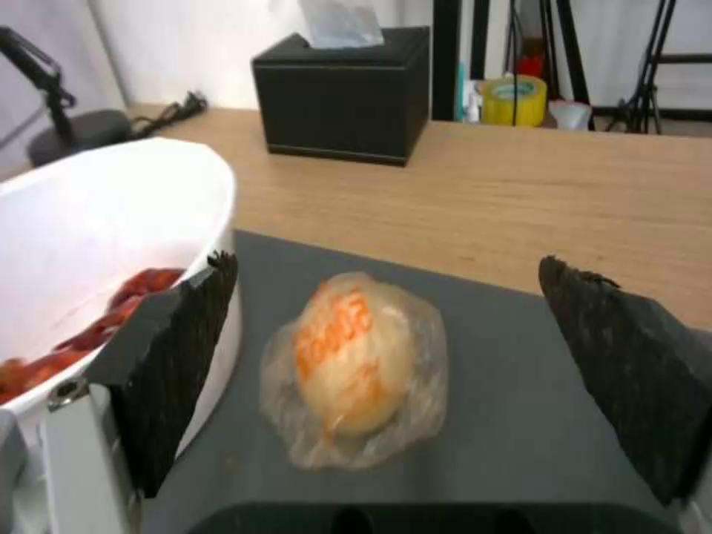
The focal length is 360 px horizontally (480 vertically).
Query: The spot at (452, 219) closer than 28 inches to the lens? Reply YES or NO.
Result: YES.
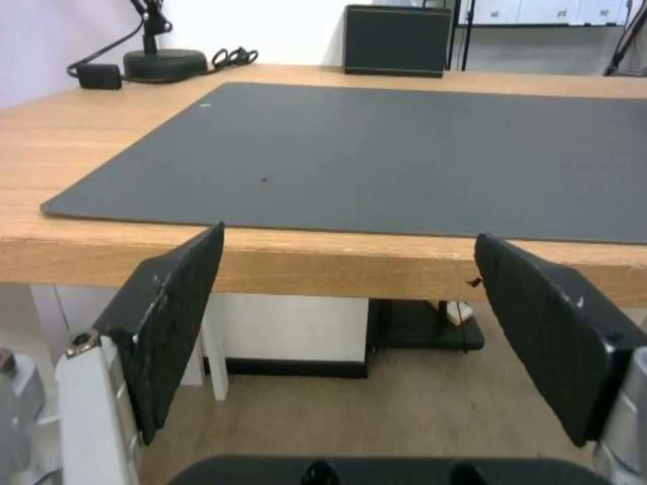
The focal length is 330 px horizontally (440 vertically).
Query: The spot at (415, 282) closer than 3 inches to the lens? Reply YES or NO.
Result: NO.
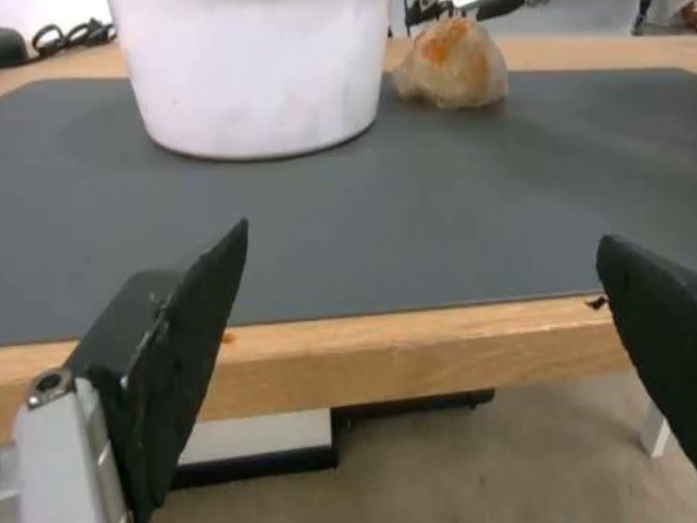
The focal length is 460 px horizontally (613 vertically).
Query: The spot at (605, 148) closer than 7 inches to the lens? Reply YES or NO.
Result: NO.
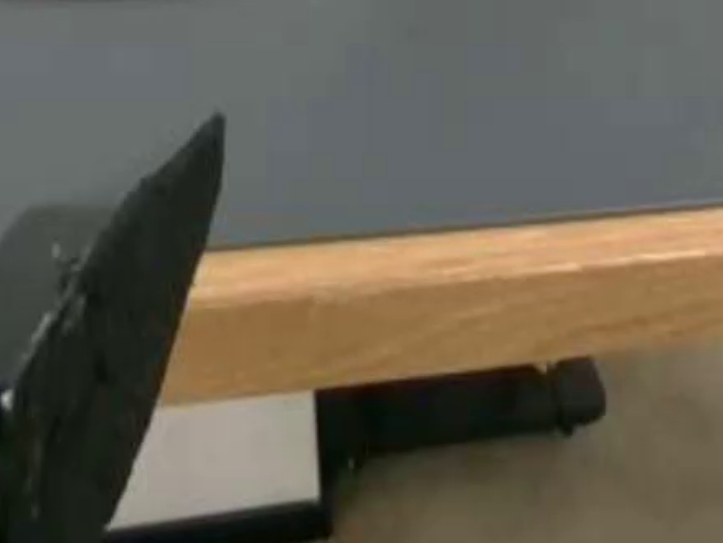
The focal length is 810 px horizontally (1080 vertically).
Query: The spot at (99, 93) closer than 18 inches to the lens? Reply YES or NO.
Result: YES.
